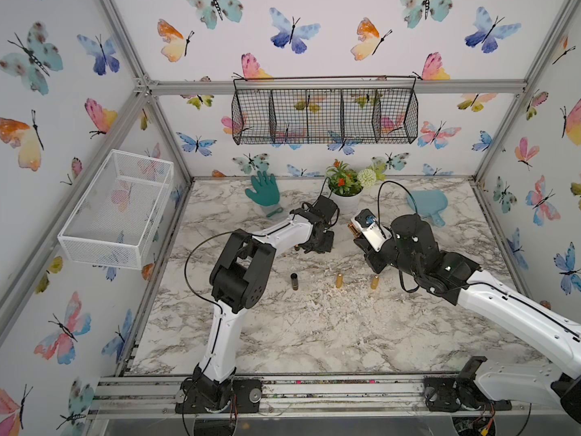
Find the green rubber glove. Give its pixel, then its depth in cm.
(266, 195), 118.4 cm
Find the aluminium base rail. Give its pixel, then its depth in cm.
(348, 394), 76.7 cm
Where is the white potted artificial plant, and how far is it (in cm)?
(339, 175), 100.7 cm
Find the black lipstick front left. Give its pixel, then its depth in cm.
(295, 283), 91.3 cm
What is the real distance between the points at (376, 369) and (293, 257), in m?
0.407
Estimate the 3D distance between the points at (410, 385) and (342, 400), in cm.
17.8
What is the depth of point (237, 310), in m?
0.573
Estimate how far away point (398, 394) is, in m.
0.767
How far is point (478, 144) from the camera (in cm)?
114.6
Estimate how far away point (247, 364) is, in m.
0.806
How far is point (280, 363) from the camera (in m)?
0.808
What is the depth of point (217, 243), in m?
1.041
